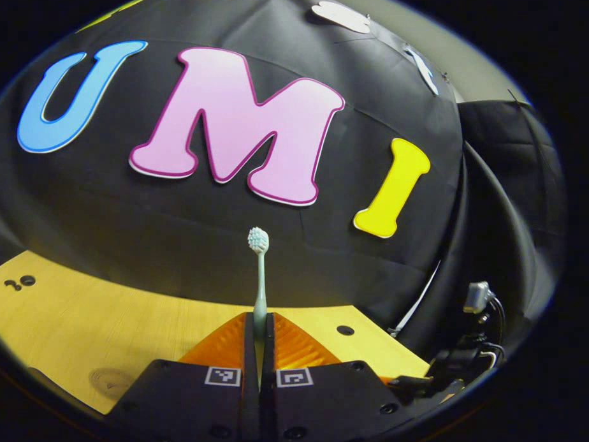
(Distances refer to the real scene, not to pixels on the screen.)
The distance of the spot at 183,180 from the spot at 300,83 is about 32.1 centimeters.
The distance of the spot at 226,166 from the spot at 268,347 is about 32.5 centimeters.
The distance of the spot at 116,351 from the spot at 354,243 is about 57.8 centimeters.
The estimated depth of the spot at 116,351 from the camera is 16.2 centimeters.
Comparing the spot at 183,180 and the spot at 268,347, the smaller distance from the camera belongs to the spot at 268,347.
